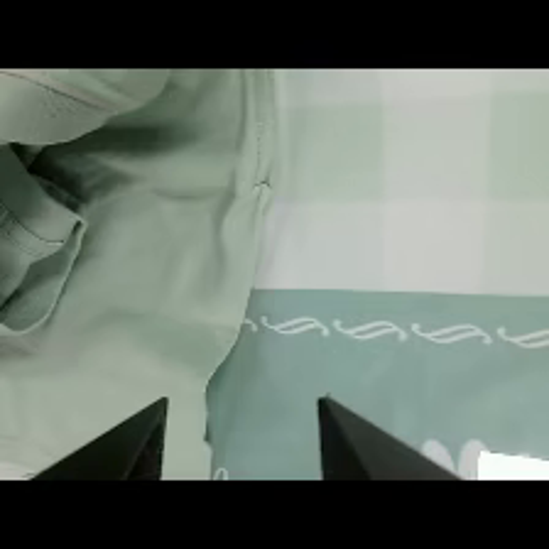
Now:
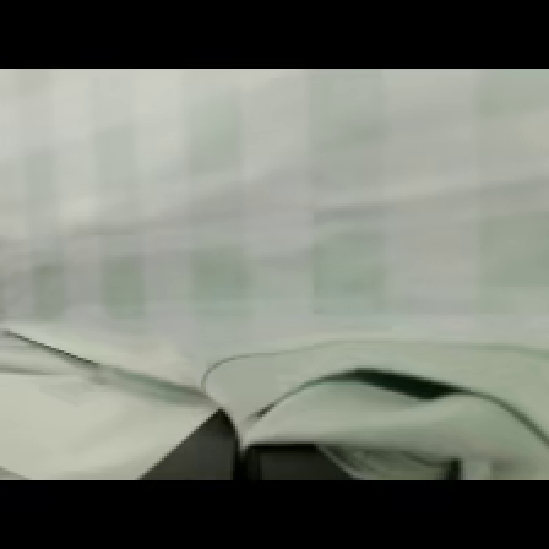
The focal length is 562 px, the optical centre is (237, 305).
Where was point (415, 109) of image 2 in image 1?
out of view
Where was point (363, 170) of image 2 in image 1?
out of view
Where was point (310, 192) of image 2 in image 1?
out of view
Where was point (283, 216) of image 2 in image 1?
out of view
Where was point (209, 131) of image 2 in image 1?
out of view
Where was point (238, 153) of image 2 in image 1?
out of view
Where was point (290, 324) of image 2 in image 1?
out of view
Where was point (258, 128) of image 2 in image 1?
out of view
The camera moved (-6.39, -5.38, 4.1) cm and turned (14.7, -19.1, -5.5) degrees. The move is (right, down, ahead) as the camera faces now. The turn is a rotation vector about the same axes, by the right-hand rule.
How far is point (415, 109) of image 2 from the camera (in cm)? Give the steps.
In image 1: out of view, so can't triangulate
Depth ≈ 24.2 cm
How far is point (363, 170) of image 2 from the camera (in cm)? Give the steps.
In image 1: out of view, so can't triangulate
Depth ≈ 25.8 cm
